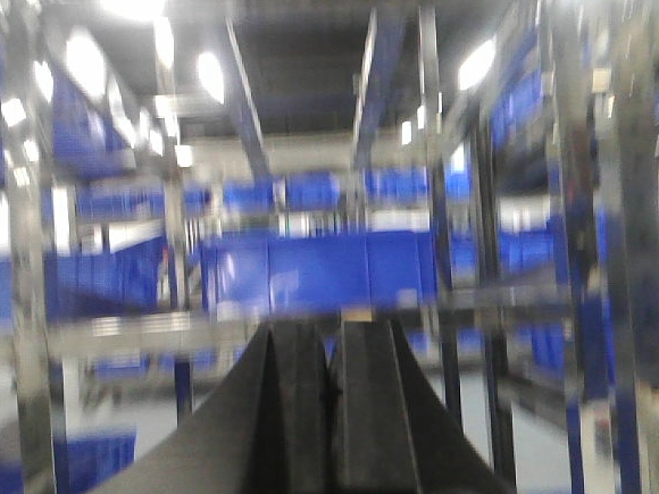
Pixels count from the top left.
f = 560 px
is the spot at pixel (x=23, y=335) further away than 12 inches from cam
Yes
Estimate depth: the spot at pixel (x=282, y=283). Measure in inches. Leave out the unit.
42.4
The spot at pixel (x=423, y=158) and the spot at pixel (x=360, y=425): distance? Measure in inches. Leave out the unit.
42.7
Estimate the real-world distance between the spot at pixel (x=483, y=178) and the spot at pixel (x=388, y=252). Measure in inches. Leave out the unit.
8.8
What's the range from the camera to the spot at pixel (x=388, y=252)? Measure in inches. Leave out the unit.
42.9
How far away from the viewer does the spot at pixel (x=585, y=467) sit? Measure in inches. Leave out the unit.
26.9
